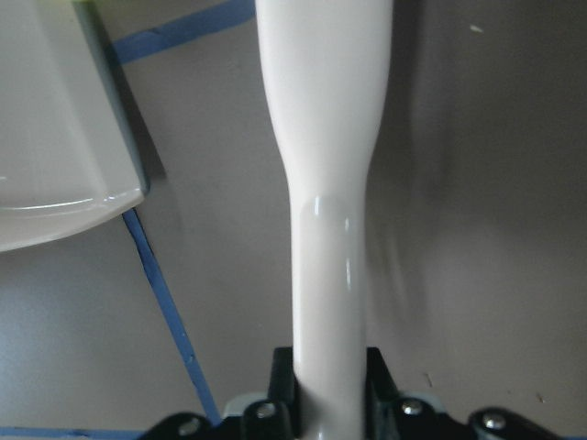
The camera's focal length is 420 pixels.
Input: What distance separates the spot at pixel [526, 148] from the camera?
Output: About 168 millimetres
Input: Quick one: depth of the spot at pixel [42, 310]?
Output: About 271 millimetres
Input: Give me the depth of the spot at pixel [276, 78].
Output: About 127 millimetres
